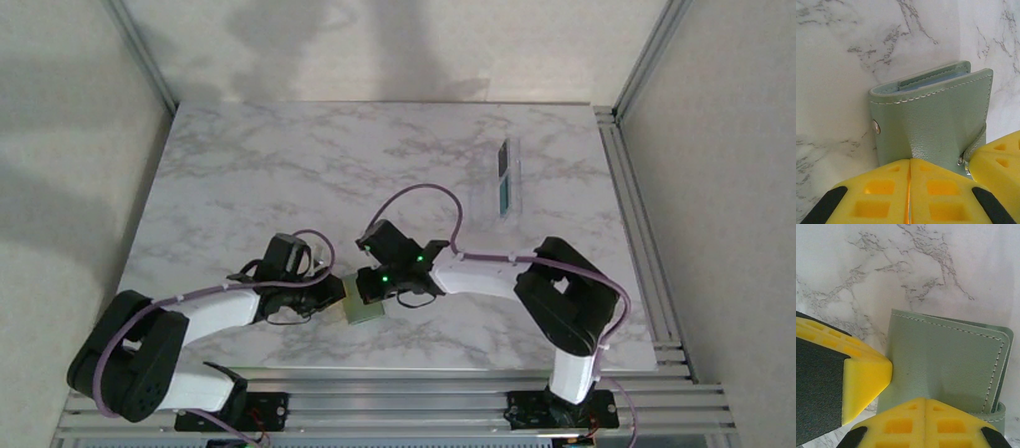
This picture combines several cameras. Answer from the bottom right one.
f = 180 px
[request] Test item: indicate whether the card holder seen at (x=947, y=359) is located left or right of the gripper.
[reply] right
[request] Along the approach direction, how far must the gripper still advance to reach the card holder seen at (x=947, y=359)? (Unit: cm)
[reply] 1.3
